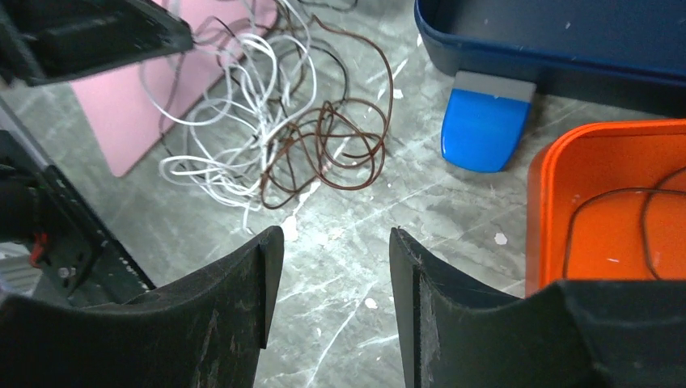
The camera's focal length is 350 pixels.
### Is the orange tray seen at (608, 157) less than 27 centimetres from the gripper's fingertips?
Yes

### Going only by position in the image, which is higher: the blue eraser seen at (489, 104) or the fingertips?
In the image, the blue eraser seen at (489, 104) appears higher than the fingertips.

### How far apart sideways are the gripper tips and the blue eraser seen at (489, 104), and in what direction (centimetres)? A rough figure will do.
Should be 8 centimetres to the right.

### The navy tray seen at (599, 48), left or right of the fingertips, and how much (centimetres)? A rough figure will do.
Estimate: 14 centimetres to the right.

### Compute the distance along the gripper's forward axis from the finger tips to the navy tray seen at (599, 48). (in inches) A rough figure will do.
Approximately 4 inches.

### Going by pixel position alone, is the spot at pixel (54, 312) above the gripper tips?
No.

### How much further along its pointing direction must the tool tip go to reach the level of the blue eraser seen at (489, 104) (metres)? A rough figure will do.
It's 0.08 metres.

